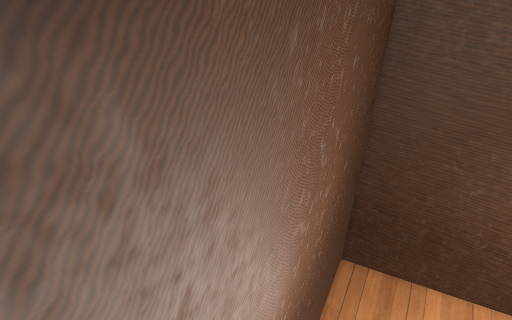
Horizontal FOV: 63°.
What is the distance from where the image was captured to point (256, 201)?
93.8 cm

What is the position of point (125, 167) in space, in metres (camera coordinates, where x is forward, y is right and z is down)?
(0.453, -0.141, 0.008)

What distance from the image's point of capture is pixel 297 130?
112.1cm

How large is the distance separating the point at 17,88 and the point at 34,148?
0.169ft

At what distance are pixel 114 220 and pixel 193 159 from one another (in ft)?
0.550

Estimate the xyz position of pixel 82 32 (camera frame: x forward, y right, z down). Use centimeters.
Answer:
(35.0, -14.5, -10.7)

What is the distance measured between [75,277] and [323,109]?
1071 mm

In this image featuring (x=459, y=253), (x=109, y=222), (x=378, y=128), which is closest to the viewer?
(x=109, y=222)

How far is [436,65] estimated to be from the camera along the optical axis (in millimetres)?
2759

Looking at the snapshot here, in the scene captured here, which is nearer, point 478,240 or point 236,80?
point 236,80

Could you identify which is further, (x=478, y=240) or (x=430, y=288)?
(x=430, y=288)

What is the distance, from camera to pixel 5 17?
0.932 ft

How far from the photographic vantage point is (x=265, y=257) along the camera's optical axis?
115.4 centimetres

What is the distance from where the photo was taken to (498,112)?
9.036 ft

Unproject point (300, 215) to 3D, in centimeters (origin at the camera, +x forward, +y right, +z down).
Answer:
(147.8, 15.7, 19.6)

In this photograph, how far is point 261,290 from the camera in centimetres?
121.3

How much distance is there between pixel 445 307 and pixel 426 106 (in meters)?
1.840

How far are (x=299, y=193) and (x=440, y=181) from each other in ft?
7.265

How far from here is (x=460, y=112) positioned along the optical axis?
2.853 m

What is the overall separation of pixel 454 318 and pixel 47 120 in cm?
392.7

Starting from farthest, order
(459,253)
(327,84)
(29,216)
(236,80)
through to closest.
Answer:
(459,253), (327,84), (236,80), (29,216)

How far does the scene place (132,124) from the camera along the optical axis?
17.53 inches

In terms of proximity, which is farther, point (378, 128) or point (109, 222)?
point (378, 128)
